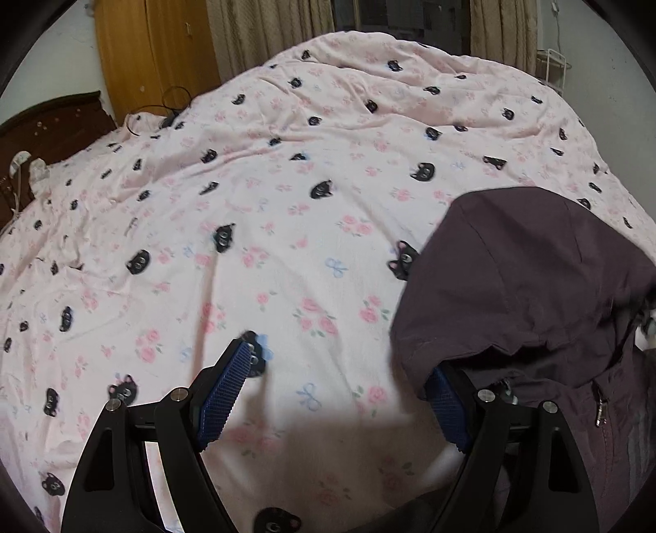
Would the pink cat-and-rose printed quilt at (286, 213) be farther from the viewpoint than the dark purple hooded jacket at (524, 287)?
yep
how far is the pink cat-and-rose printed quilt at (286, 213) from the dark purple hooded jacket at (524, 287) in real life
21.4 cm
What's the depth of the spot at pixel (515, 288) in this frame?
11.5 cm
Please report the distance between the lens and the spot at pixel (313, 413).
12.6 cm
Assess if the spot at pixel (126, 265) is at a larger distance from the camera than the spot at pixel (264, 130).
nope
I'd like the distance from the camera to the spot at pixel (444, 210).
22.1 cm
